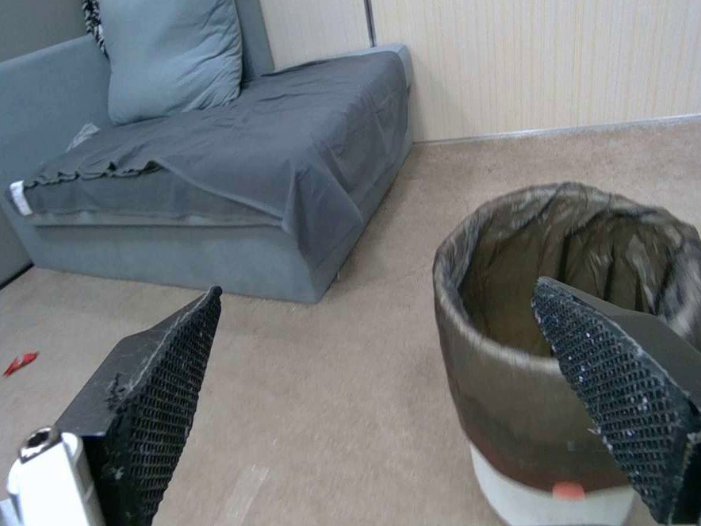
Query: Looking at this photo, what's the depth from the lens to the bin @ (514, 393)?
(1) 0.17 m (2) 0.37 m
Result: (2)
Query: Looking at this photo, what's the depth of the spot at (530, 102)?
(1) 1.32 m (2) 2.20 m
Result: (1)
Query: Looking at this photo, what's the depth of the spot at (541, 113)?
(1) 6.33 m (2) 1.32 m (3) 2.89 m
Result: (2)
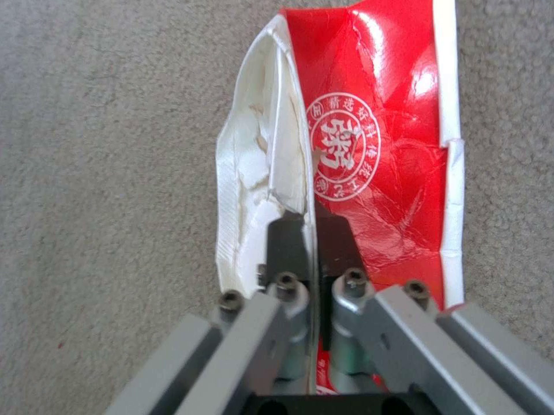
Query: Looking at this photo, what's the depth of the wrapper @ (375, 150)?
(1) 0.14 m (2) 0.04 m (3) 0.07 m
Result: (1)
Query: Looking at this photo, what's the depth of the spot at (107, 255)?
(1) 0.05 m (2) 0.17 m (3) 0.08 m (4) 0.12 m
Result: (2)
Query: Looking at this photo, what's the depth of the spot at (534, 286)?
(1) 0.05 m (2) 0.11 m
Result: (2)
